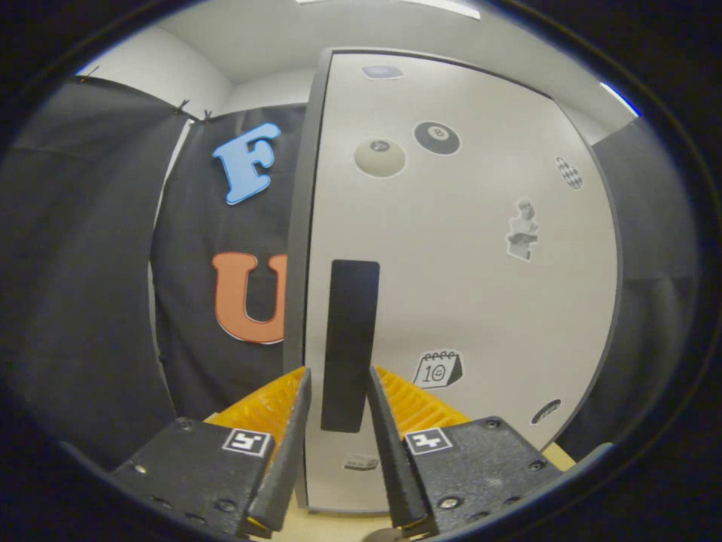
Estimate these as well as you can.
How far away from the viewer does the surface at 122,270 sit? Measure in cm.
Roughly 51.4 cm from the viewpoint.
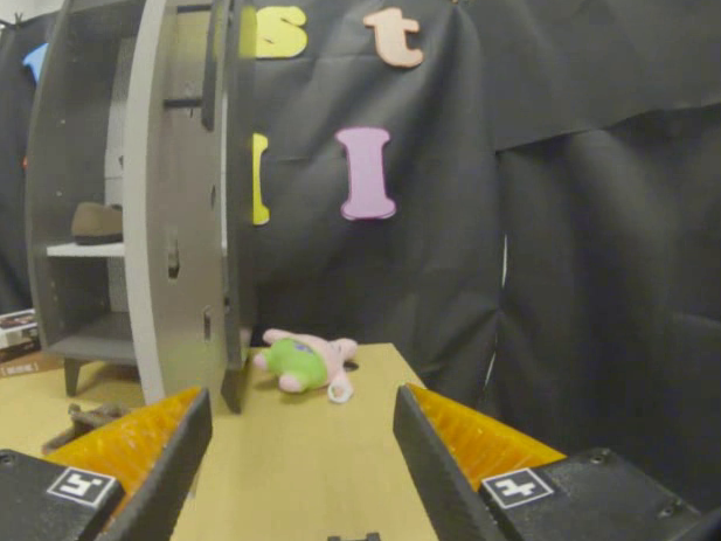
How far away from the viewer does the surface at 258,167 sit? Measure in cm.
Roughly 105.2 cm from the viewpoint.
